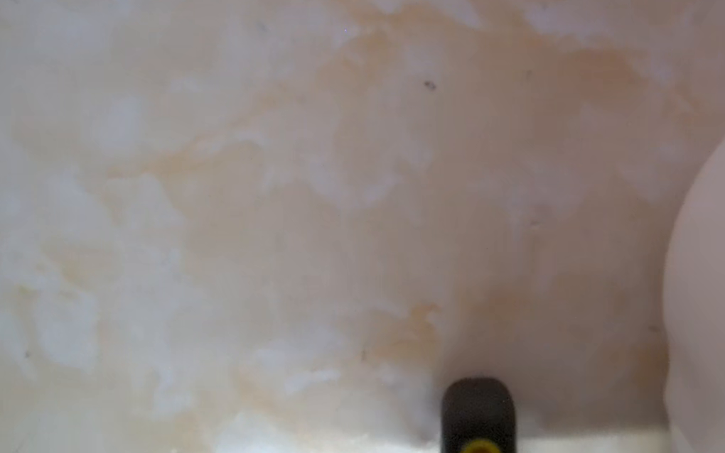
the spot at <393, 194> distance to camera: 10.0 centimeters.
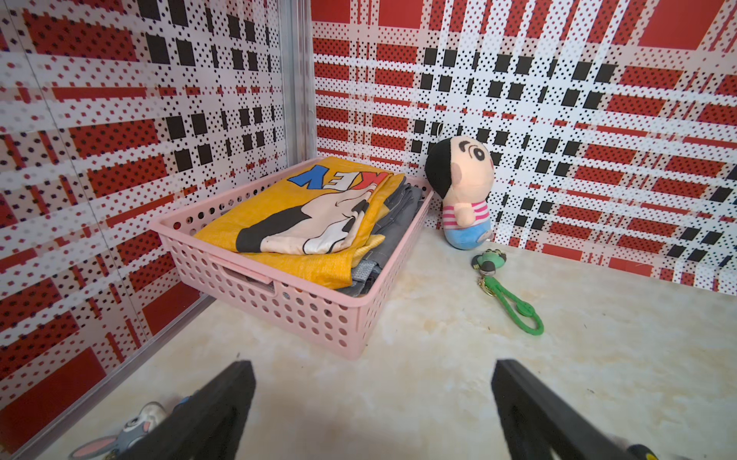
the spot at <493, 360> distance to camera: 27.2 centimeters.
